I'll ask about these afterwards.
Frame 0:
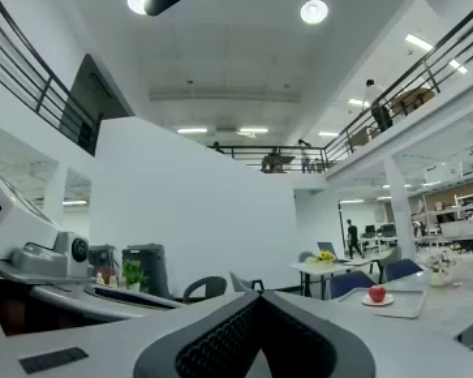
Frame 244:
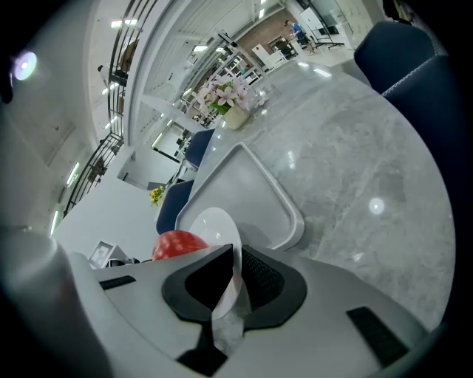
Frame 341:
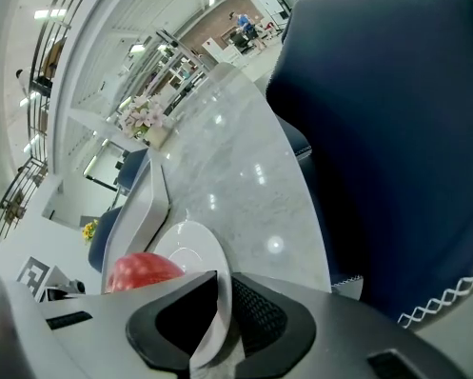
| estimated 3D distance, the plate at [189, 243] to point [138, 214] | 0.26m |
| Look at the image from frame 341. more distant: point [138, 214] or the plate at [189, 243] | Point [138, 214] |
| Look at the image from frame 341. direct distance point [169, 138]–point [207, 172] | 0.36m |
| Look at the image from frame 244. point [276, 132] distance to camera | 0.24m |
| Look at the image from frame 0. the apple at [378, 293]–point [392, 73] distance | 5.90m |
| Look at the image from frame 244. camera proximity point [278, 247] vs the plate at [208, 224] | Point [278, 247] |
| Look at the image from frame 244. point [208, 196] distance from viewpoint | 0.32m |
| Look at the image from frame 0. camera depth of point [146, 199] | 3.24m |
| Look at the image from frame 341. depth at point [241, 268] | 0.10m |
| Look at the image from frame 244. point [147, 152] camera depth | 4.23m |
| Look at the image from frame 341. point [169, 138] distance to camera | 0.46m |
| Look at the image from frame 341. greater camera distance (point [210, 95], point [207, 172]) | Point [210, 95] |
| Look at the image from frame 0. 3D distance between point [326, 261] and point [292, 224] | 1.86m |
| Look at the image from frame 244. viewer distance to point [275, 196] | 0.16m |
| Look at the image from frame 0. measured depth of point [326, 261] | 1.69m |
